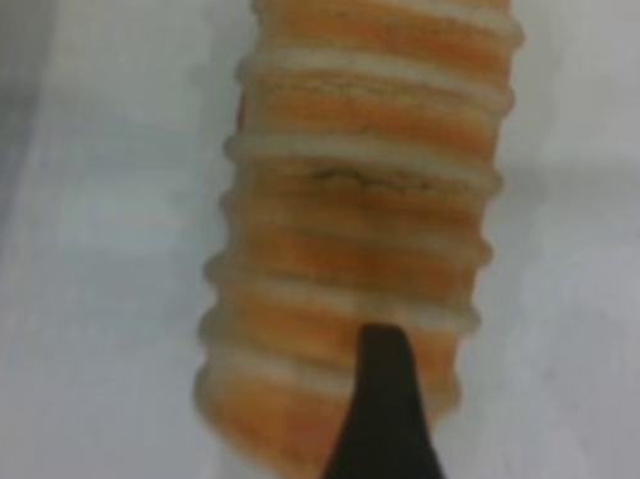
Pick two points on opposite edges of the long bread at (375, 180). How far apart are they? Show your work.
Physical size ≈ 5.9 cm
Endpoints: (232, 159), (491, 198)
Size in pixels = √((491 - 232)² + (198 - 159)²) = 262 px
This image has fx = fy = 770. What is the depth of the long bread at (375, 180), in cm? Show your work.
Distance from the camera = focal length · physical size / size in pixels = 770 · 5.9 / 262 = 17.3 cm
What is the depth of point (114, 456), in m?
0.20
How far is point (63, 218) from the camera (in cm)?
20.6
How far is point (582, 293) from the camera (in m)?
0.20
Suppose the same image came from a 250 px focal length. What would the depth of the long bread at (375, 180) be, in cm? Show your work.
Distance from the camera = focal length · physical size / size in pixels = 250 · 5.9 / 262 = 5.6 cm
